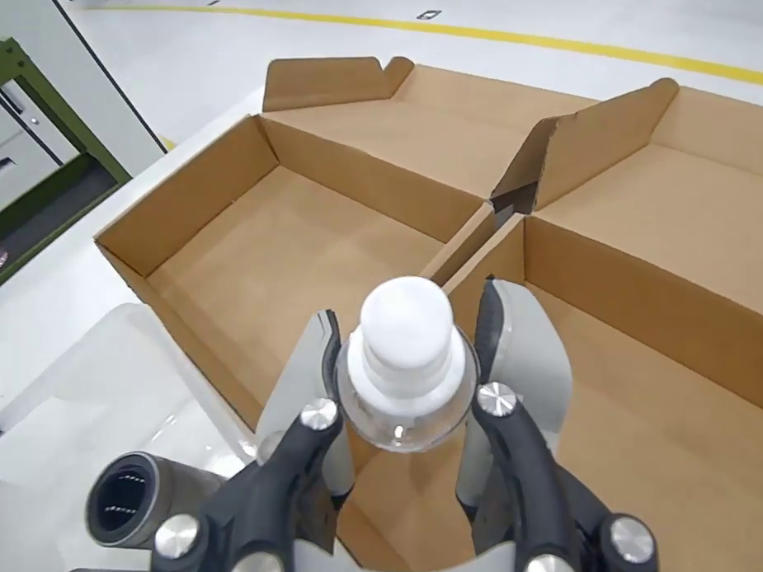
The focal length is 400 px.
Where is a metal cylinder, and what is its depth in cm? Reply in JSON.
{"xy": [125, 493], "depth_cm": 23.4}
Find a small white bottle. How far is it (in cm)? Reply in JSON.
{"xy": [407, 369], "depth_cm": 8.3}
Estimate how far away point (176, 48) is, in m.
2.842
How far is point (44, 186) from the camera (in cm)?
99.3
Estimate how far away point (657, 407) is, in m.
0.237
